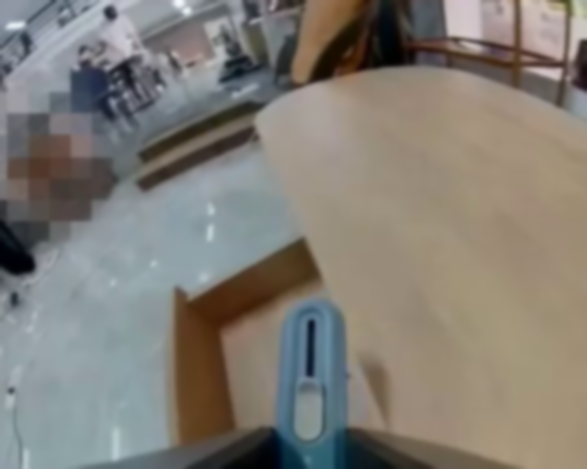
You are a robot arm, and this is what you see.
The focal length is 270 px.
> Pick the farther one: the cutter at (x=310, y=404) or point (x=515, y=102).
point (x=515, y=102)
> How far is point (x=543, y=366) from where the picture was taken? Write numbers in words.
one hundred eleven millimetres
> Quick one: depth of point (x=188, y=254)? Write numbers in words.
one thousand one hundred thirty-one millimetres
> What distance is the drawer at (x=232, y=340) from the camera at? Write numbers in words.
three hundred forty-one millimetres
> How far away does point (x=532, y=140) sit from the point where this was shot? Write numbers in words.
two hundred eighty-four millimetres
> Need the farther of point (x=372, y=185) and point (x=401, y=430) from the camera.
point (x=372, y=185)
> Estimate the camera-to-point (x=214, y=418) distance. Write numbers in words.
two hundred thirty-nine millimetres
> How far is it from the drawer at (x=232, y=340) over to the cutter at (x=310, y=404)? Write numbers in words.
two hundred seventy-one millimetres
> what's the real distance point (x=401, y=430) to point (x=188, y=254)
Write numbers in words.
one thousand one hundred forty millimetres
